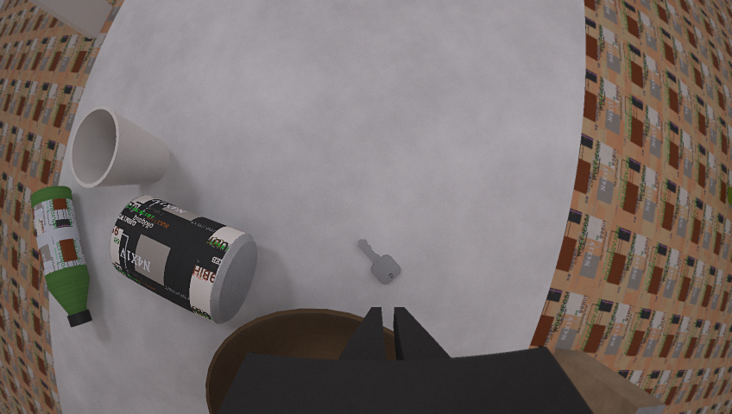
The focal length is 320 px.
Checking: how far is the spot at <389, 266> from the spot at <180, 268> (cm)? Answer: 16 centimetres
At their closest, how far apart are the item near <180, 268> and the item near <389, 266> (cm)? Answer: 8 centimetres
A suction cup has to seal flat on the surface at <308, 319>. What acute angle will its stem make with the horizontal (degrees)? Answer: 39°
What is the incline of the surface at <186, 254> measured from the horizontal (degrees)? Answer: 25°
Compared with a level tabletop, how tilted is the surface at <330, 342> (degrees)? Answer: 12°
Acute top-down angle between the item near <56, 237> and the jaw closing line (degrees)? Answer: 71°
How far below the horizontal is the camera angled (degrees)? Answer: 88°
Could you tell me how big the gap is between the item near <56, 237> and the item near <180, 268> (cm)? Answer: 10 centimetres
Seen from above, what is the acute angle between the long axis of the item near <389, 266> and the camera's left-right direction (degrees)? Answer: 48°
